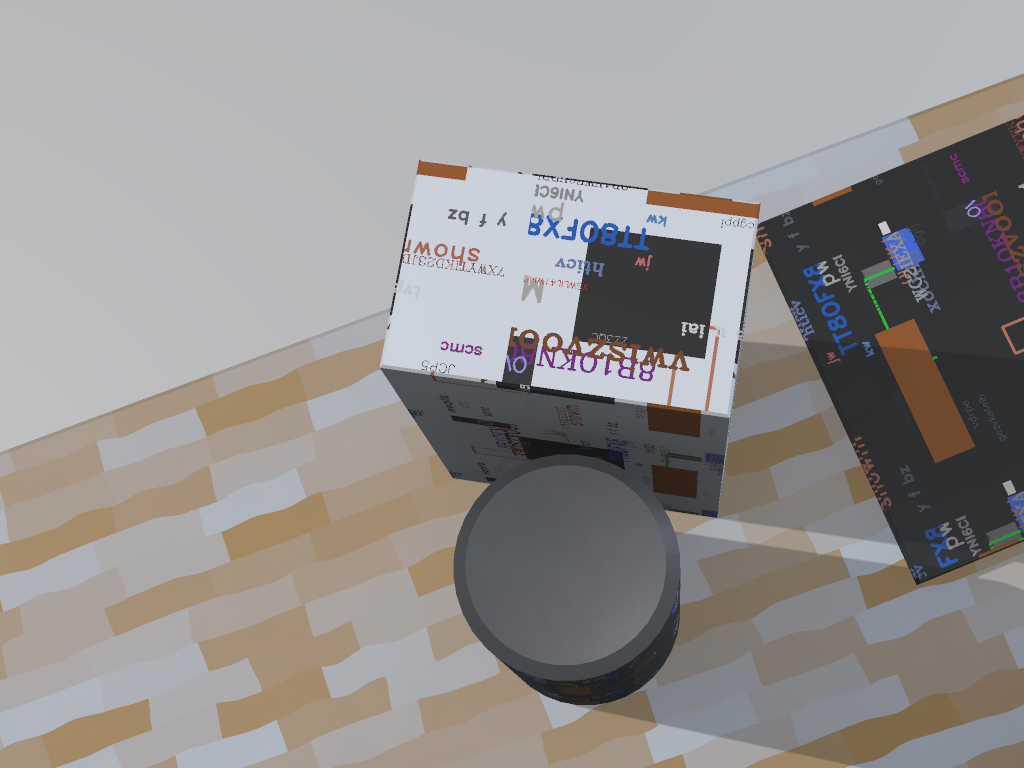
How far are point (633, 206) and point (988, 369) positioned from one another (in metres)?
0.197

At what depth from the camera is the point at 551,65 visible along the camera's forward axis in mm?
1362

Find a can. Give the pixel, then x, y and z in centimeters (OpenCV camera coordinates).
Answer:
[571, 578], at (1.7, 5.6, 51.4)

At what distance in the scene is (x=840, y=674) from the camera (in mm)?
620

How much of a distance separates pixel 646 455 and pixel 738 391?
0.110 m

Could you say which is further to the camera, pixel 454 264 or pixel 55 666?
pixel 55 666

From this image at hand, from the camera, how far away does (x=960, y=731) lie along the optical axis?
61.2 centimetres

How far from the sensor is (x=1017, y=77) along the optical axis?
666mm

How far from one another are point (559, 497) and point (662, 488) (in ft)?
0.280

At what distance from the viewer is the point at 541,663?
0.509 m

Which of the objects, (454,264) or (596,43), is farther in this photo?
(596,43)

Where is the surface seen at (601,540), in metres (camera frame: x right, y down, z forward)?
(0.026, 0.045, 0.515)

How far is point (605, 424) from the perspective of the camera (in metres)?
0.512

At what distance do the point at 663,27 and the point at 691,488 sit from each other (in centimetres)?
83.3

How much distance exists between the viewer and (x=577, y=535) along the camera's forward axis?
516 millimetres

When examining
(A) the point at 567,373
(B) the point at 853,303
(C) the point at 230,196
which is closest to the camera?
(A) the point at 567,373

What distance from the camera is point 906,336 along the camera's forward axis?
636 millimetres

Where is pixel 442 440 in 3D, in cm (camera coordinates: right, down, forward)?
(-2.3, 1.8, 57.9)
